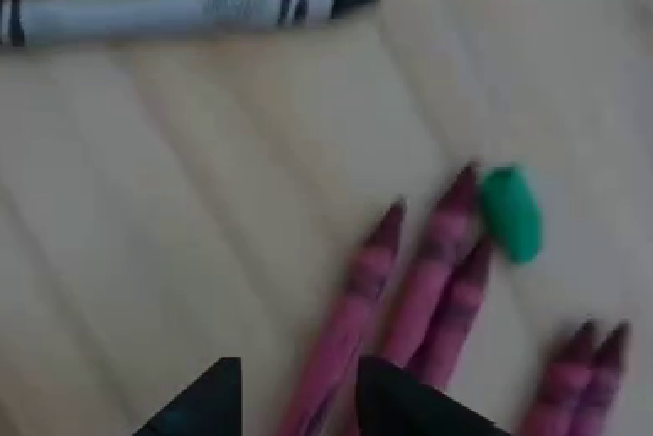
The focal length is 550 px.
Would the horizontal pixel coordinate of the centre be smaller than that of the grey crayon at pixel (22, 19)?
=> no
After releasing the grey crayon at pixel (22, 19), which way in the camera image should the wrist move to get to the pink crayon at pixel (333, 357), left or right?
=> right
